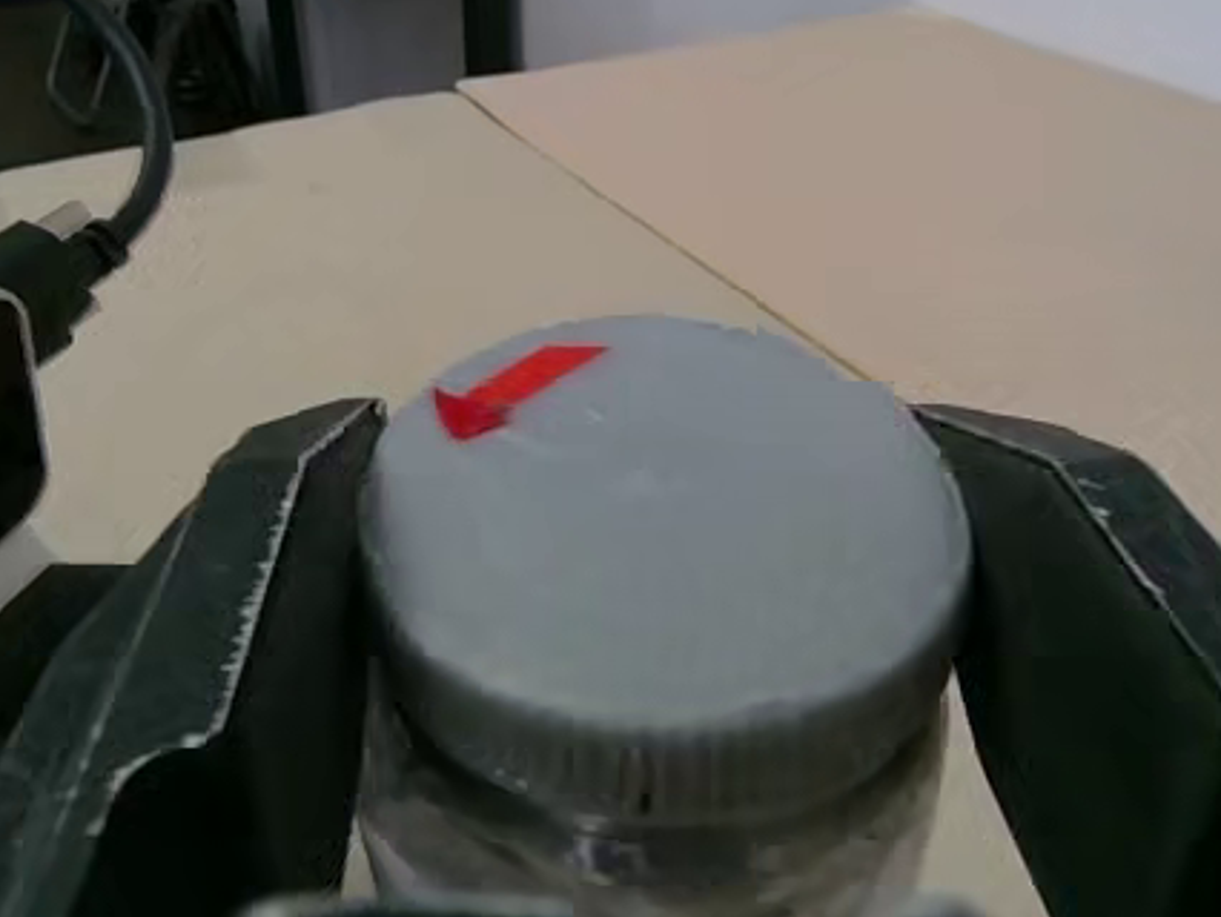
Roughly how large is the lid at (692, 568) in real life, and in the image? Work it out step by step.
Physical size ~ 4.2 cm
Edges: (371, 568), (967, 568)
Size in pixels = 967 - 371 = 596 px
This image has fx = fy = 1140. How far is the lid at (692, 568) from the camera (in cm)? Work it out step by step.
Distance from the camera = focal length * physical size / size in pixels = 1140 * 4.2 / 596 = 8.0 cm
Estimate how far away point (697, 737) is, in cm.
7.0
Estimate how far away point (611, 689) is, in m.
0.071
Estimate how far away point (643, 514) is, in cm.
8.3
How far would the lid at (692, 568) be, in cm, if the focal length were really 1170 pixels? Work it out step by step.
Distance from the camera = focal length * physical size / size in pixels = 1170 * 4.2 / 596 = 8.2 cm
